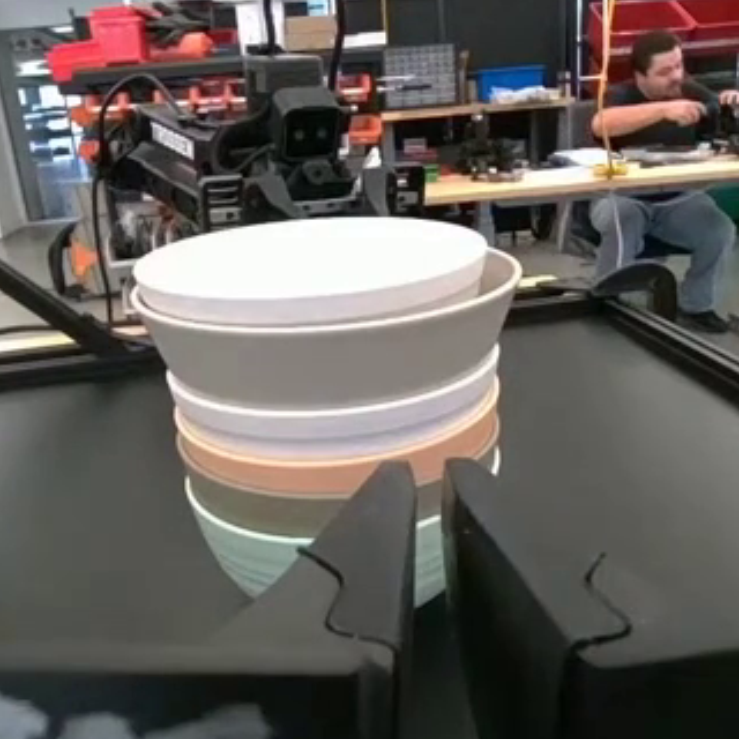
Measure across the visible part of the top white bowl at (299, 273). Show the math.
Actual span: about 13.4 cm
Opposite edges: (137, 282), (483, 261)
Span in pixels = sqrt((483 - 137)^2 + (282 - 261)^2) = 347 px
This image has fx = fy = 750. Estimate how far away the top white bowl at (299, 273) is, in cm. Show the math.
Depth = focal length * actual span / span in pixels = 750 * 13.4 / 347 = 29.0 cm
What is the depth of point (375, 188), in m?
0.553
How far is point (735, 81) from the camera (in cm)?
359.9
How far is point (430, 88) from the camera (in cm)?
355.5
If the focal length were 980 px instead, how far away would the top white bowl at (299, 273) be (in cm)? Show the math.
Depth = focal length * actual span / span in pixels = 980 * 13.4 / 347 = 37.8 cm
